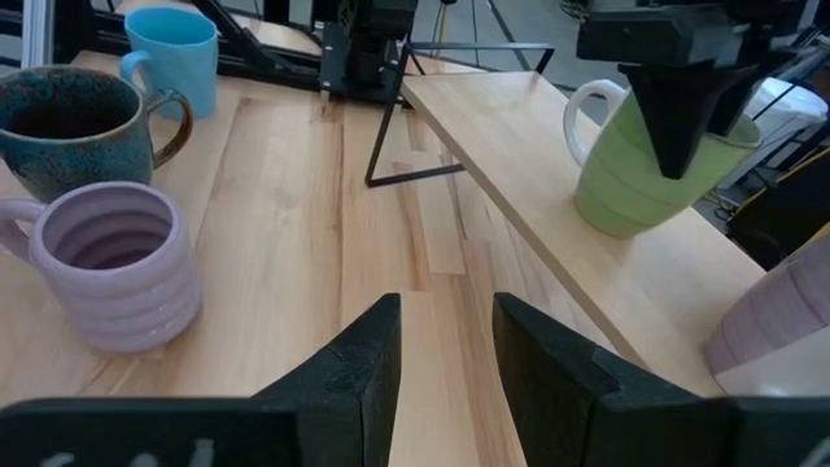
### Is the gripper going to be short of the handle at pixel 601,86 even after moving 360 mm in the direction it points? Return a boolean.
false

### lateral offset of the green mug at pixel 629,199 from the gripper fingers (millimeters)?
148 mm right

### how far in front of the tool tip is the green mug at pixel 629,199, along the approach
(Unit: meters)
0.200 m

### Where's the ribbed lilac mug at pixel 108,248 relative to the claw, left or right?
left

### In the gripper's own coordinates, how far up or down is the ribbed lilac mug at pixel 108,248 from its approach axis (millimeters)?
63 mm down

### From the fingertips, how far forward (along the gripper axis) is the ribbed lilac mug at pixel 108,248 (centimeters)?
19.6 cm

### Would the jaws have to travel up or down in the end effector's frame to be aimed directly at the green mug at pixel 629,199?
down

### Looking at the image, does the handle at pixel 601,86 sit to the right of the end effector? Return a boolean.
true

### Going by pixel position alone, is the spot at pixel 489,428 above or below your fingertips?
below

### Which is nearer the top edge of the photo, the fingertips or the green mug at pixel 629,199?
the green mug at pixel 629,199

